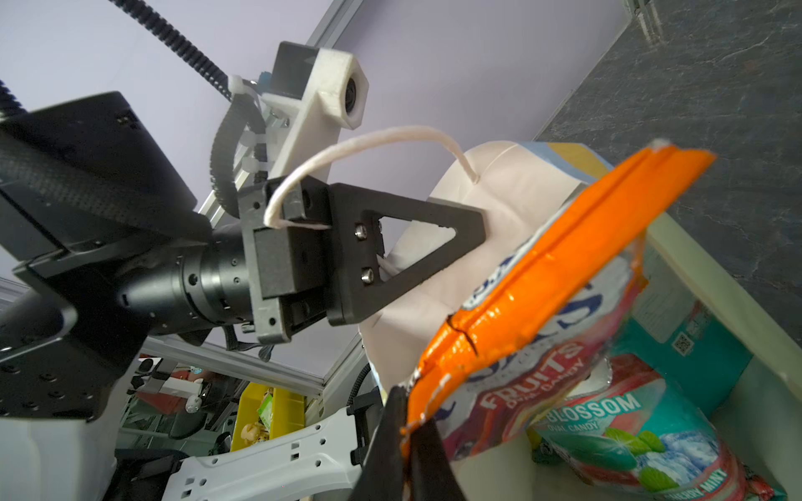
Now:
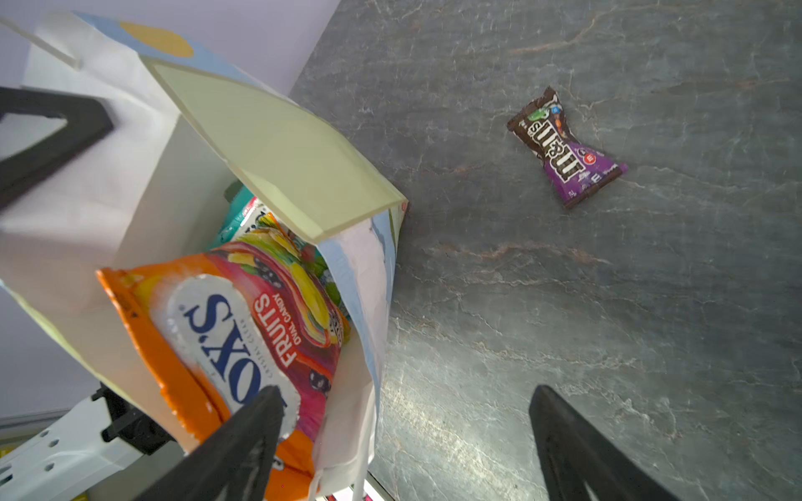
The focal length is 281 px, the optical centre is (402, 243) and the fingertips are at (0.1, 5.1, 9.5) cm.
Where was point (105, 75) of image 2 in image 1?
[493, 188]
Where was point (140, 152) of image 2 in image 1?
[494, 262]
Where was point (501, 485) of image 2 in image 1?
out of view
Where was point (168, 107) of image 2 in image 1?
[536, 220]
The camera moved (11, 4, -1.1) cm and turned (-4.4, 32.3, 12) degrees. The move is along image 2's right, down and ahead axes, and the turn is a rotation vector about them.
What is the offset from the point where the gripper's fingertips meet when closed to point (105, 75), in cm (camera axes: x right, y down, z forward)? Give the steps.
In image 1: (493, 188)
Lens distortion: small
With the camera's turn undone = (493, 188) rotated by (4.4, -32.3, -12) degrees = (315, 164)
Shift in x = 315 - 105 = 210 px
Pixels from centre = 315 - 402 = -87 px
Depth = (focal length × move right - pixels from centre × move ahead) / shift = (281 × 11 - (-87) × (-1.1)) / 210 = (3091 - 95.7) / 210 = 2995.3 / 210 = 14.3 cm
Right of the camera ≈ -15.2 cm
Down from the camera ≈ -8.0 cm
Offset = (right, down, depth) - fingertips = (-15.2, -8.0, 14.3) - (0.1, 5.1, 9.5) = (-15.3, -13.1, 4.8) cm
If I closed now, would that point be between the fingertips? no
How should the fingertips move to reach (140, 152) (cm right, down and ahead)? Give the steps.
In image 1: (494, 262)
Lens distortion: small
With the camera's turn undone = (494, 262) rotated by (4.4, -32.3, -12) degrees = (332, 237)
Shift in x = 332 - 140 = 192 px
Pixels from centre = 332 - 402 = -70 px
Depth = (focal length × move right - pixels from centre × move ahead) / shift = (281 × 11 - (-70) × (-1.1)) / 192 = (3091 - 77) / 192 = 3014 / 192 = 15.7 cm
Right of the camera ≈ -14.7 cm
Down from the camera ≈ -4.7 cm
Offset = (right, down, depth) - fingertips = (-14.7, -4.7, 15.7) - (0.1, 5.1, 9.5) = (-14.8, -9.8, 6.2) cm
If I closed now, would that point be between the fingertips? no
